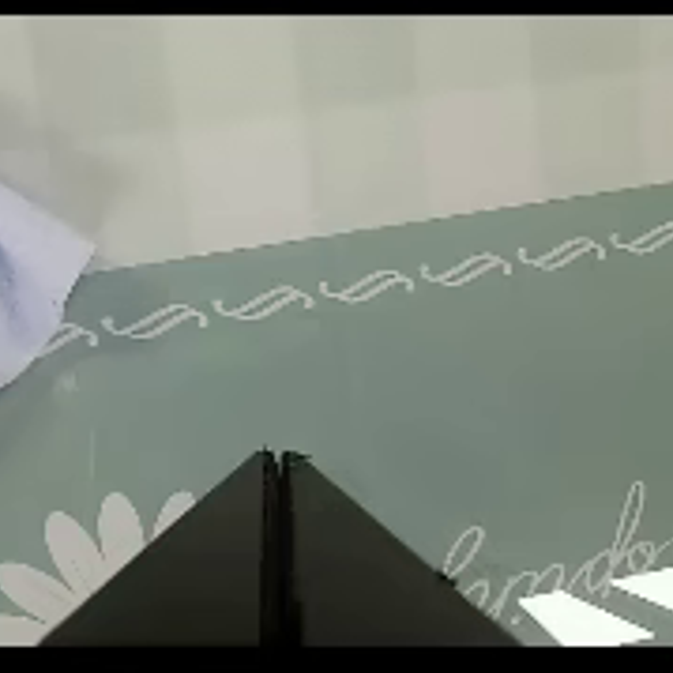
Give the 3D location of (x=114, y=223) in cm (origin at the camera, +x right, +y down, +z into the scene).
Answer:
(-6.7, -3.4, 27.3)

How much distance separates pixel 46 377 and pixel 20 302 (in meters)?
0.03

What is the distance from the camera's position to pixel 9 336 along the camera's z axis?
0.885ft

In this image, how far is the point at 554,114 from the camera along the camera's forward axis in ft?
1.00

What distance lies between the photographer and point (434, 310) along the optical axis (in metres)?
0.30

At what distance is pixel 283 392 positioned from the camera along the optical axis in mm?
296

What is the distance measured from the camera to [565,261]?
315mm

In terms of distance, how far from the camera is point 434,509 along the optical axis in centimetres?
31.7

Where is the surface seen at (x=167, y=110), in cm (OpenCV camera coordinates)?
(-5.1, -6.8, 27.1)

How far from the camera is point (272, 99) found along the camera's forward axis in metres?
0.28

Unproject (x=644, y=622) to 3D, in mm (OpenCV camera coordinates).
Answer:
(117, 109, 348)

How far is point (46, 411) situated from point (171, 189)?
0.259ft

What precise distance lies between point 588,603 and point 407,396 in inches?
4.34

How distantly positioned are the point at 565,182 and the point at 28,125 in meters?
0.17

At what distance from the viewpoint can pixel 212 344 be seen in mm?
287

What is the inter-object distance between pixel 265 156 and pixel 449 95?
0.208ft

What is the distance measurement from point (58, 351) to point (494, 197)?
0.15m

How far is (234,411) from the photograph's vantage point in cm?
29.3
